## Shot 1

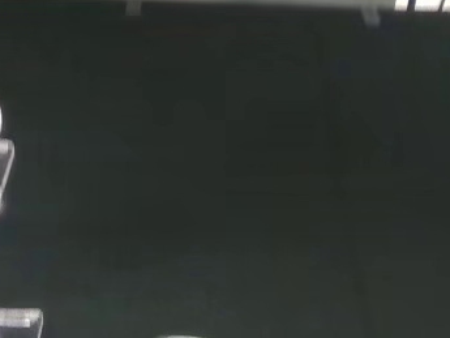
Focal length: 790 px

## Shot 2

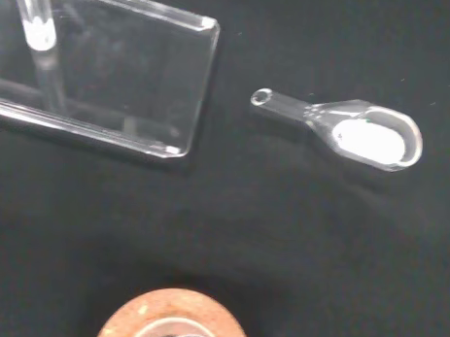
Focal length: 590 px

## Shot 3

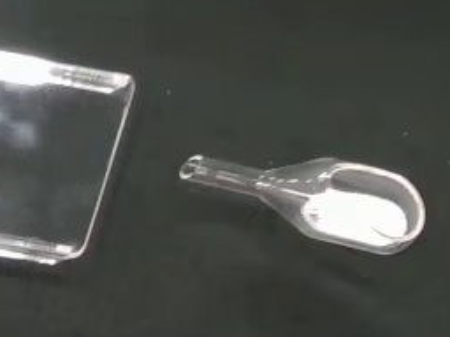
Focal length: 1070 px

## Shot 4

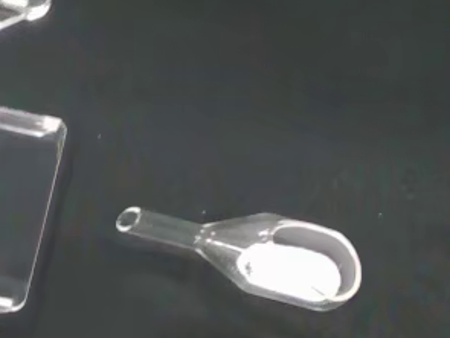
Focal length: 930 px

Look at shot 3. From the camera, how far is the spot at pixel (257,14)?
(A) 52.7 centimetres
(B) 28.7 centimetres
A
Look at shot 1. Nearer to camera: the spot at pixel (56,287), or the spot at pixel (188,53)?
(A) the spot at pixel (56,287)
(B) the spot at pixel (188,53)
A
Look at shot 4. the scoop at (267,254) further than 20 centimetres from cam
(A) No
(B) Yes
B
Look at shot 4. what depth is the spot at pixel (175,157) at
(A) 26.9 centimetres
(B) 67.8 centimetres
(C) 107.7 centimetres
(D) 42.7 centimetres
D
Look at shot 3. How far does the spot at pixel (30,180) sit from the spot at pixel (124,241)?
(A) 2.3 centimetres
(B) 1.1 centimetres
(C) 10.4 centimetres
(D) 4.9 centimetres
D
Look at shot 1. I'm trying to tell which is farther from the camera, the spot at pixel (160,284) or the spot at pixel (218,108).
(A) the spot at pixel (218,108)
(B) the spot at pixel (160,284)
A
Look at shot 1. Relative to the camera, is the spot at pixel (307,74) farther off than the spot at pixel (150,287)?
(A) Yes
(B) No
A
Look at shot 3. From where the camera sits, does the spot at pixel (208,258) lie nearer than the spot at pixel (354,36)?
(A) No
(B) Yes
B
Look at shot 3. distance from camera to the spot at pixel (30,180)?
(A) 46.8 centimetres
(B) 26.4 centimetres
A
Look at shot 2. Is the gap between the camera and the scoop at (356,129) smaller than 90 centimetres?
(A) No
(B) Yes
B
